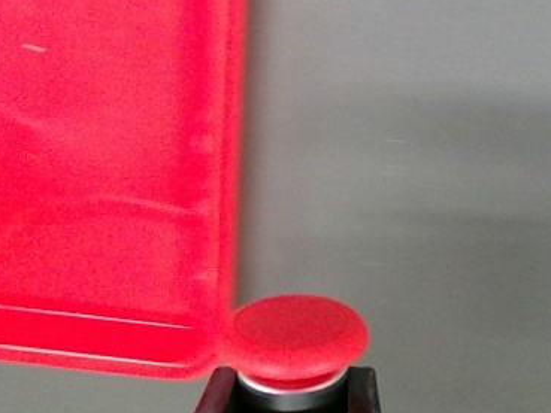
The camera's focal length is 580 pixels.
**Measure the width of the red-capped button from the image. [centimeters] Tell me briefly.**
Around 3.7 centimetres, I'd say.

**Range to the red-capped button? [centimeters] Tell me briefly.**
Looks like 14.5 centimetres.

